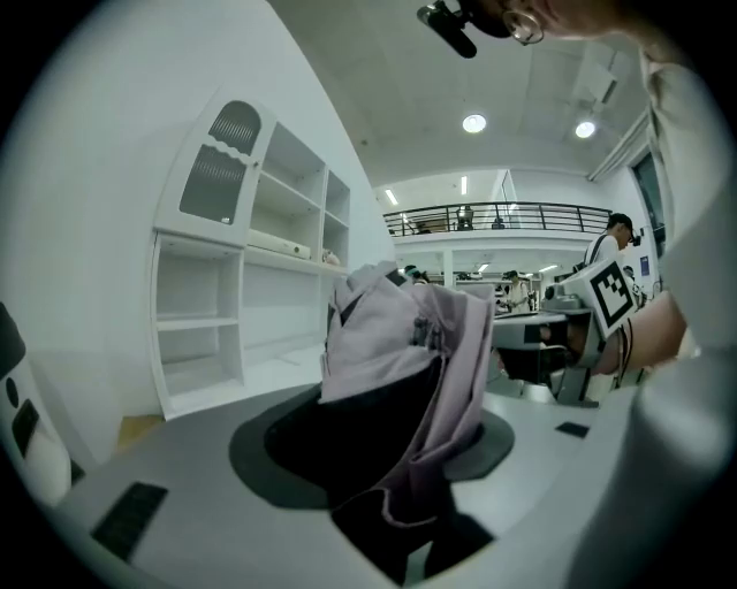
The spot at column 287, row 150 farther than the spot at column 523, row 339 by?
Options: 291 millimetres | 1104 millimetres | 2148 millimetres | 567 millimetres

567 millimetres

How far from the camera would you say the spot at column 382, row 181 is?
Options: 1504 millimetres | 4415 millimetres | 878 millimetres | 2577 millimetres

4415 millimetres

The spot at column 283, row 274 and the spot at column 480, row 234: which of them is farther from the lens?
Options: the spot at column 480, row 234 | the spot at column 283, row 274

the spot at column 480, row 234

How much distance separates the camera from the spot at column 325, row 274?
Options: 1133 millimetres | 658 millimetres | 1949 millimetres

1133 millimetres

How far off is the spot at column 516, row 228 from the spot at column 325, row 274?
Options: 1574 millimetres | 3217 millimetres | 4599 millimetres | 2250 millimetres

4599 millimetres

